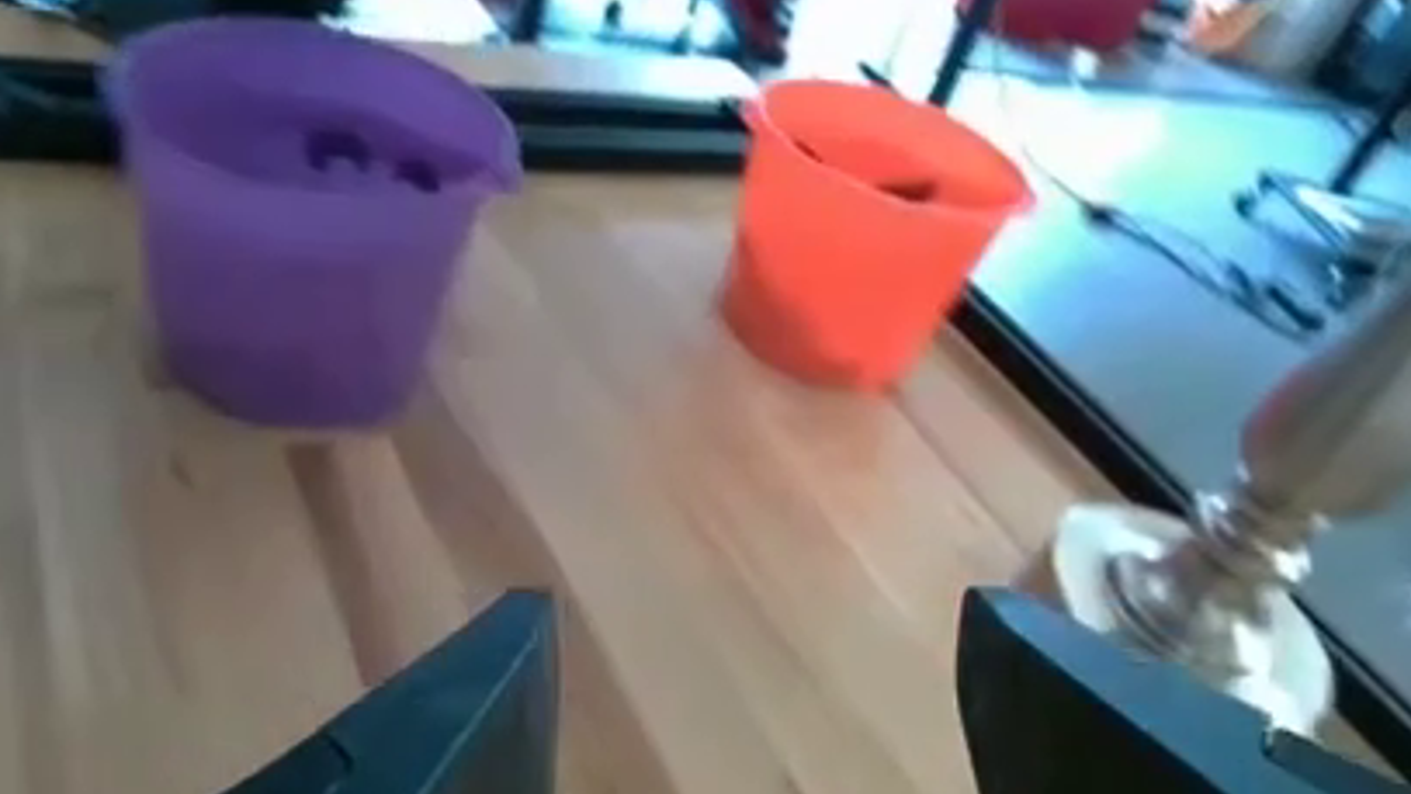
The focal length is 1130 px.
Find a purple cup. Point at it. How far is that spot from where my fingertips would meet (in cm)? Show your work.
Where the fingertips would meet: at (779, 632), depth ~ 10.9 cm
Purple cup: at (303, 209), depth ~ 38.4 cm
Forward = object depth - fingertip depth = 38.4 - 10.9 = 27.5 cm
Right of the fingertips ~ -13.6 cm
Down from the fingertips ~ -9.8 cm
Straight-line distance = sqrt(forward**2 + right**2 + down**2) = sqrt(27.5**2 + (-13.6)**2 + (-9.8)**2) = 32.2 cm
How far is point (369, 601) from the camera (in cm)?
40.0
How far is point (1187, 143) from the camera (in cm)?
416.5
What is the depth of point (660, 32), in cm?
343.1
